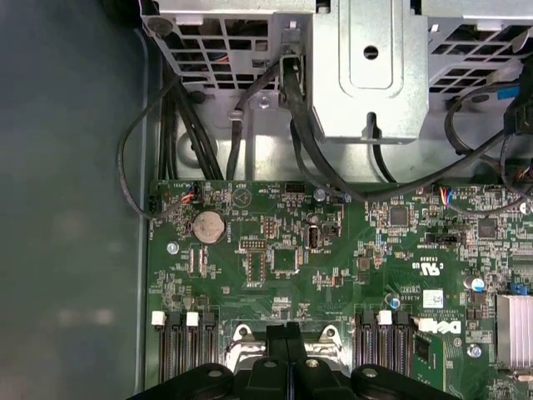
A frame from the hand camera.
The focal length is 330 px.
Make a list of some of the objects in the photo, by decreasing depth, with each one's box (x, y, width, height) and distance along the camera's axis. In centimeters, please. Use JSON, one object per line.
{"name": "black cable", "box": [157, 118, 10, 62], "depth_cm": 22.7}
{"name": "black cable", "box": [175, 82, 48, 98], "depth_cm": 22.2}
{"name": "black cable", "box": [372, 144, 25, 38], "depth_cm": 21.9}
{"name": "black cable", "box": [290, 121, 55, 77], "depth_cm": 21.3}
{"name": "green circuit board", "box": [146, 181, 387, 218], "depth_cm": 21.3}
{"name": "black cable", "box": [446, 199, 78, 18], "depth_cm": 21.1}
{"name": "black memory slot", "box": [361, 326, 17, 38], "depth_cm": 20.7}
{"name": "black memory slot", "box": [158, 328, 9, 55], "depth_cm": 20.6}
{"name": "black memory slot", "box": [378, 326, 15, 43], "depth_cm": 20.6}
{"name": "black cable", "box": [500, 134, 33, 66], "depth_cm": 20.6}
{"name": "black memory slot", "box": [393, 326, 14, 49], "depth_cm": 20.4}
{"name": "black cable", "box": [444, 82, 72, 90], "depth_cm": 20.3}
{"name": "black memory slot", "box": [405, 327, 9, 51], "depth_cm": 20.3}
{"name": "silver heat sink", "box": [497, 295, 36, 74], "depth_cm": 20.2}
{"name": "black cable", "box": [226, 62, 54, 118], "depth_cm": 18.8}
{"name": "black cable", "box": [282, 64, 222, 138], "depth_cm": 14.6}
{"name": "perforated metal drive cage", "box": [143, 0, 390, 143], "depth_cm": 13.5}

